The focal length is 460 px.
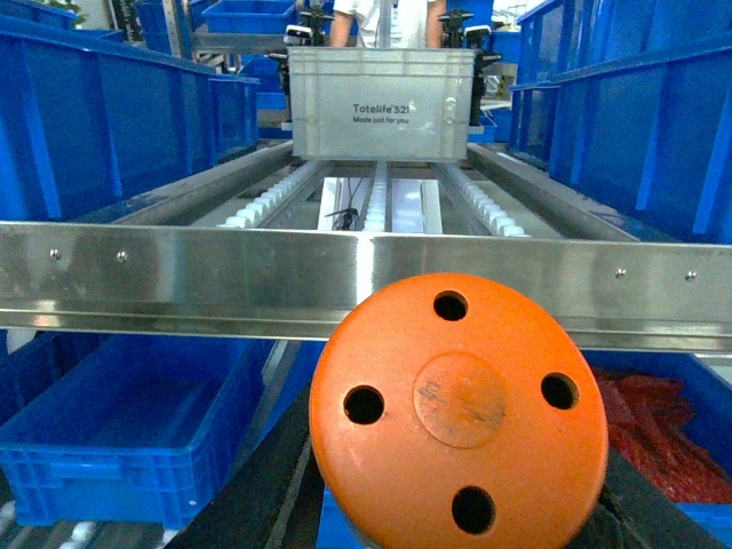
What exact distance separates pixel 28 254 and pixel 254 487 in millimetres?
407

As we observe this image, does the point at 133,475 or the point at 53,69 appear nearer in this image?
the point at 53,69

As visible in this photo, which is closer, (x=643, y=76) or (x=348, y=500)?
(x=348, y=500)

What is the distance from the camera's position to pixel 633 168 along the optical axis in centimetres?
50.8

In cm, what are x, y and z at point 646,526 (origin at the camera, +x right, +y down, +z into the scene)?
(3.7, 3.3, 6.2)

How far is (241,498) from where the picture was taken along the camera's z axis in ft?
0.215

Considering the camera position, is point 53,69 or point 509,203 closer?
point 53,69

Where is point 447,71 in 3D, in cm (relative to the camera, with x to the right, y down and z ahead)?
(14.8, -43.3, 92.3)

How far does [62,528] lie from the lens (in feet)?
2.414

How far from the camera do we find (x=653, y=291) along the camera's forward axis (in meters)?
0.372

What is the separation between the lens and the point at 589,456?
2.53 inches

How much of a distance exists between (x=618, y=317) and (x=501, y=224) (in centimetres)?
17.5

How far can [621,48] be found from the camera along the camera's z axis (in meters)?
0.750

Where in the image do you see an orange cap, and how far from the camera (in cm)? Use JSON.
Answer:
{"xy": [458, 406], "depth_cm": 6.5}

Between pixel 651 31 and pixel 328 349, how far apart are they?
2.879 ft

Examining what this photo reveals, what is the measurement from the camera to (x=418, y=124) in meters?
0.963

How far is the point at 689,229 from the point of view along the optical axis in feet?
1.366
